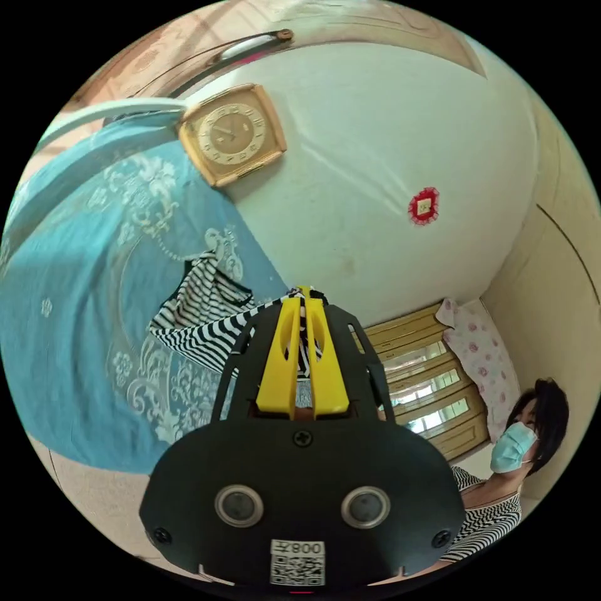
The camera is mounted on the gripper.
The camera sees point 452,256 at a depth of 1.39 m.
The camera sees point 400,272 at a depth of 1.51 m.
The camera sees point 410,375 at a depth of 1.80 m.
The camera sees point 360,238 at a depth of 1.17 m.
The camera sees point 397,250 at a depth of 1.29 m.
The camera sees point 225,226 at a depth of 0.68 m.
The segment joining point 452,256 and point 225,226 has a length of 2.02 m.
